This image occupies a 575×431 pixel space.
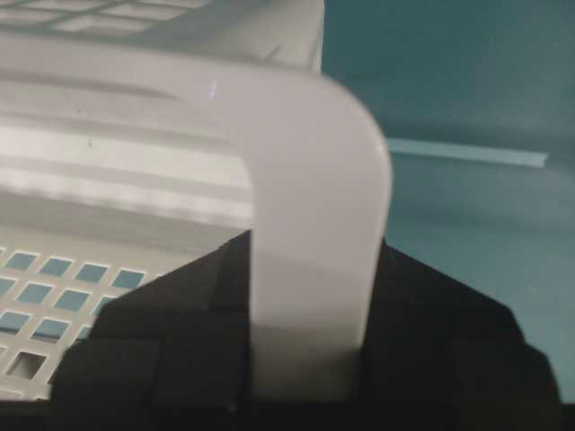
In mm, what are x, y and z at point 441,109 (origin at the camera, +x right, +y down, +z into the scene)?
(140, -101, 517)

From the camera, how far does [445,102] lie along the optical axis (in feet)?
1.684

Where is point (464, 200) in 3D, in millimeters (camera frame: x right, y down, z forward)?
(170, -22, 550)

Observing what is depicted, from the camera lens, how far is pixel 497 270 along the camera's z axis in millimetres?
576

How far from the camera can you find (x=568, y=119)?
0.485m

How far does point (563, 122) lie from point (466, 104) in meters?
0.080

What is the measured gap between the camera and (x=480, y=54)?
19.16 inches

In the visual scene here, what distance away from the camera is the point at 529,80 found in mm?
481

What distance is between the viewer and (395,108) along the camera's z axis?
20.59 inches

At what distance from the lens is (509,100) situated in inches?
19.54

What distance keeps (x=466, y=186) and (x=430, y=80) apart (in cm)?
10.6

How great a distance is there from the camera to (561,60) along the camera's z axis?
18.23 inches

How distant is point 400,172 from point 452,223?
0.072 meters

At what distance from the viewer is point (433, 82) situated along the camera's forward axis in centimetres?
50.7

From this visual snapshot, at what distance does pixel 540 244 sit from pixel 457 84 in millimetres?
174

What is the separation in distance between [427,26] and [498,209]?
0.182 metres

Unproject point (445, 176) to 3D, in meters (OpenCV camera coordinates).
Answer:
(0.150, -0.044, 0.543)
